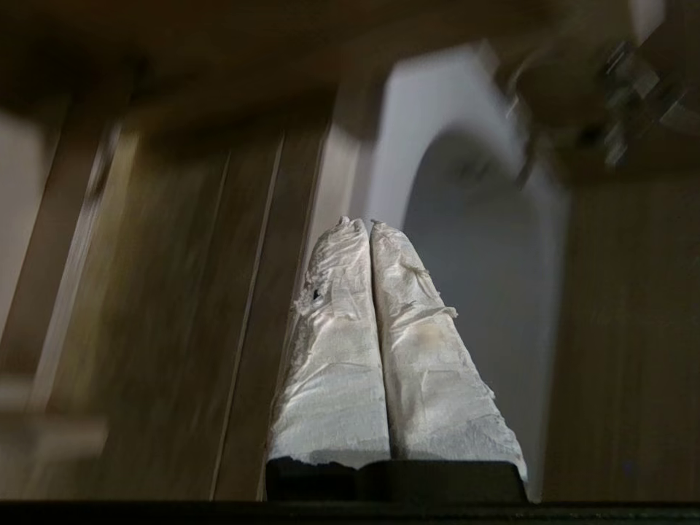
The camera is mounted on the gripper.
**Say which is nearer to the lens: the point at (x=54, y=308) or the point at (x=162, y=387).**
point at (x=54, y=308)

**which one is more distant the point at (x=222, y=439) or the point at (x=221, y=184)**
point at (x=221, y=184)

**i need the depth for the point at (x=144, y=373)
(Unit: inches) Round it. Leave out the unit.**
22

